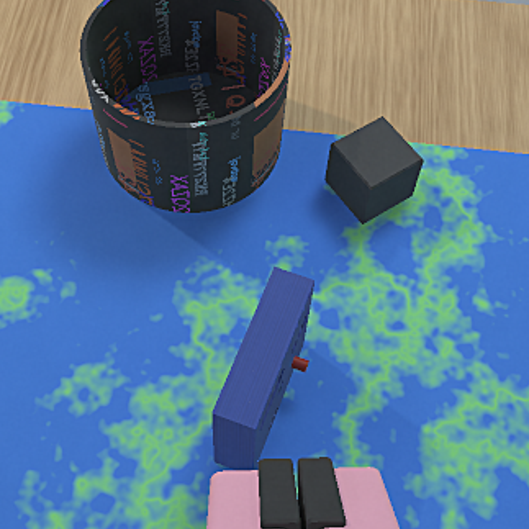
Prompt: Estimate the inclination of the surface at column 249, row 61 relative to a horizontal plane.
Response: Around 89°.

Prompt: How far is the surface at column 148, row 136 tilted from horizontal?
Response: Around 89°.

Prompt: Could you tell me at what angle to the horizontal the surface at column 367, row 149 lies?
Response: Around 0°.

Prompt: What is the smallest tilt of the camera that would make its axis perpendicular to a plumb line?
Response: Around 60°.

